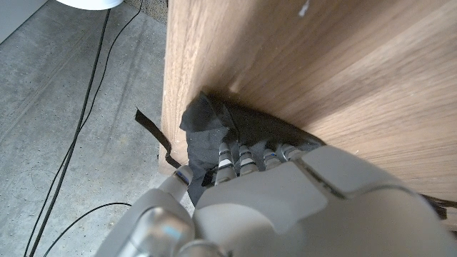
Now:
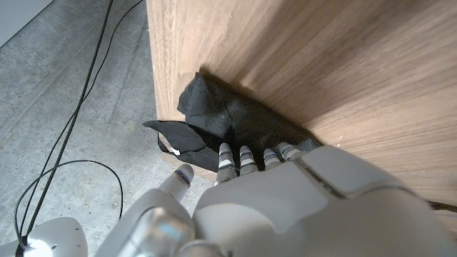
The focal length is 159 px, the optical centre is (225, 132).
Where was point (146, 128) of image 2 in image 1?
[141, 141]
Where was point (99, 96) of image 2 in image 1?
[89, 110]
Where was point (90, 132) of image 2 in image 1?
[81, 149]
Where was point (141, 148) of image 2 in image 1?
[136, 162]
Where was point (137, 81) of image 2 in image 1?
[128, 93]
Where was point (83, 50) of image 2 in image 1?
[69, 64]
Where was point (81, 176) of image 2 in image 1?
[73, 197]
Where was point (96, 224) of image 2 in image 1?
[92, 247]
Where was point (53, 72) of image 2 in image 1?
[36, 89]
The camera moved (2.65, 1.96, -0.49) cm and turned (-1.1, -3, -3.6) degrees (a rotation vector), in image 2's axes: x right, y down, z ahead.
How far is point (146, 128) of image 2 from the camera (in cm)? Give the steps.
In image 1: (141, 141)
Lens distortion: small
Corrected for the turn = (141, 141) rotated by (1.1, 3, 3.6) degrees = (151, 133)
Shift in x = 151 - 146 = 5 px, too small to triangulate
Estimated depth: about 88.0 cm
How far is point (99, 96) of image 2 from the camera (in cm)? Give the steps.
In image 1: (89, 110)
Lens distortion: small
Corrected for the turn = (89, 110) rotated by (1.1, 3, 3.6) degrees = (104, 100)
Shift in x = 104 - 99 = 5 px, too small to triangulate
Estimated depth: about 83.4 cm
